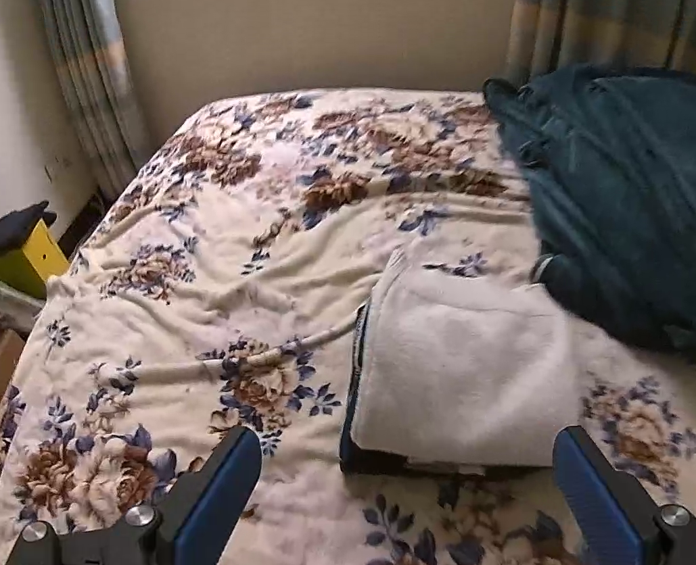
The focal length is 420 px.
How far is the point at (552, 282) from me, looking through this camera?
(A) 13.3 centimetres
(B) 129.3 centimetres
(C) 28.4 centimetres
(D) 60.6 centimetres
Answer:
D
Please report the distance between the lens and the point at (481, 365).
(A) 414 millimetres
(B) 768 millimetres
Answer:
A
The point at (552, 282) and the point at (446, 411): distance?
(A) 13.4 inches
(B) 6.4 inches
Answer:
A
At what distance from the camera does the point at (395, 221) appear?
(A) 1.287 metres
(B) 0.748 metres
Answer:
B
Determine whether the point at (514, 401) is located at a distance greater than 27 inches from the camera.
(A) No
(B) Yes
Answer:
A
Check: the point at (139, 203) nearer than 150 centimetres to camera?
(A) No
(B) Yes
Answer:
B
